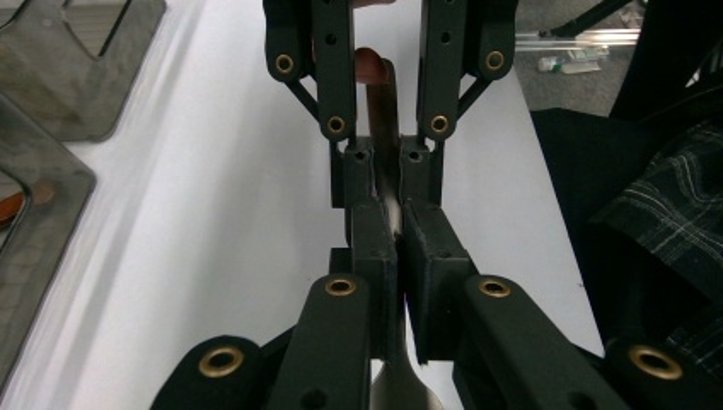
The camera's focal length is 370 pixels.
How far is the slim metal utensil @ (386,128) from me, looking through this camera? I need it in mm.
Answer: 116
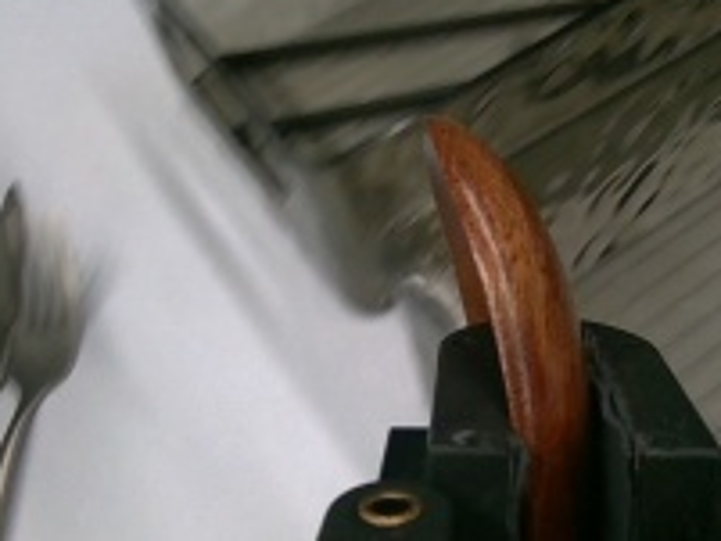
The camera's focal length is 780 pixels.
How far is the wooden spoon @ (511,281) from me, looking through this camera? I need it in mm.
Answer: 81
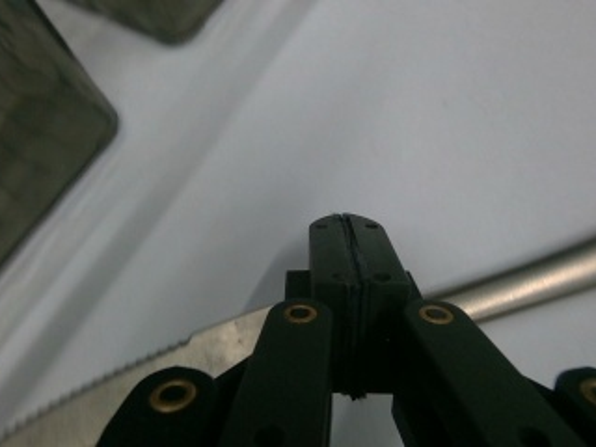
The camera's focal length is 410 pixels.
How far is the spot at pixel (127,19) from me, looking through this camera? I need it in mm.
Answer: 145
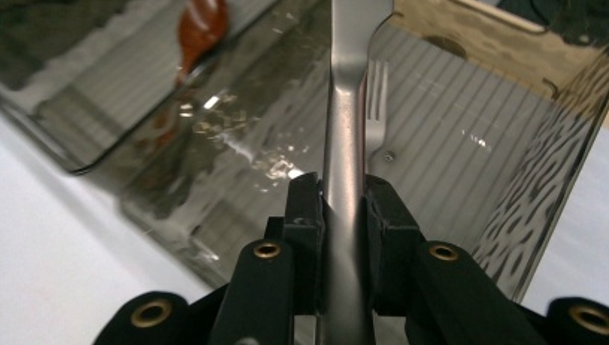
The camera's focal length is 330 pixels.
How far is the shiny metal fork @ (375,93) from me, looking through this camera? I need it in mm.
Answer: 242
